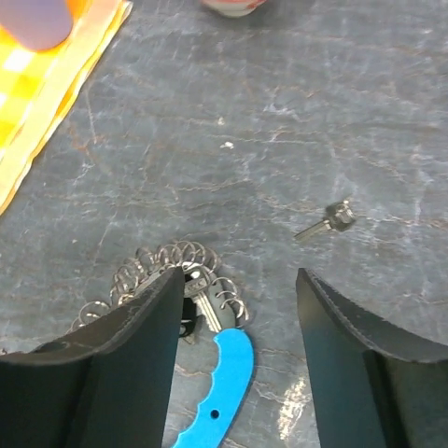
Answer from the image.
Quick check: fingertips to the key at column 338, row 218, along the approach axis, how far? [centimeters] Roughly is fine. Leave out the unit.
12
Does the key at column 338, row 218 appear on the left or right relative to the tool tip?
right
